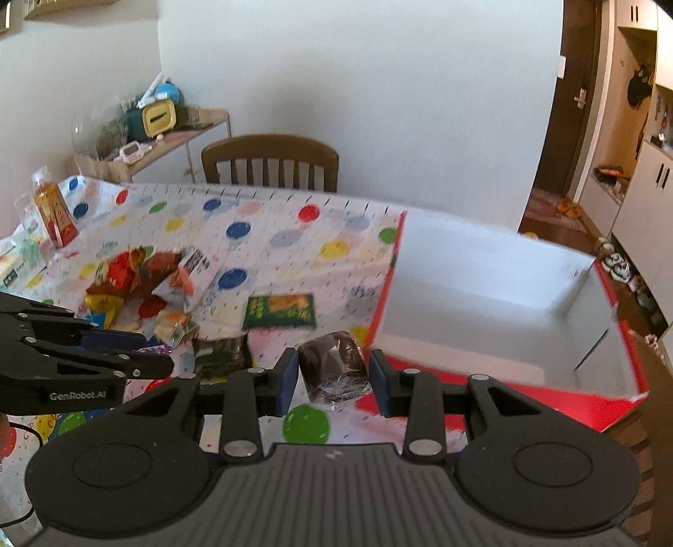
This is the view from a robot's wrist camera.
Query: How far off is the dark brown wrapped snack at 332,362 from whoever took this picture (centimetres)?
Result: The estimated depth of the dark brown wrapped snack at 332,362 from the camera is 13.6 centimetres.
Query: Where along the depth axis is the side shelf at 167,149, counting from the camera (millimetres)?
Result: The side shelf at 167,149 sits 865 millimetres from the camera.
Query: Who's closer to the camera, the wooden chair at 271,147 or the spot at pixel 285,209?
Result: Of the wooden chair at 271,147 and the spot at pixel 285,209, the one in front from the camera's view is the spot at pixel 285,209.
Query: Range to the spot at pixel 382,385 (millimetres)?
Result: Measured from the camera, the spot at pixel 382,385 is 103 millimetres away.
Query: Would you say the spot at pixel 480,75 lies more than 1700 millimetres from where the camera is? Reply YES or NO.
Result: NO
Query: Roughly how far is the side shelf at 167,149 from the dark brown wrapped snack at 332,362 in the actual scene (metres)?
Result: Measured in 3D, the distance from the side shelf at 167,149 to the dark brown wrapped snack at 332,362 is 1.026 metres.
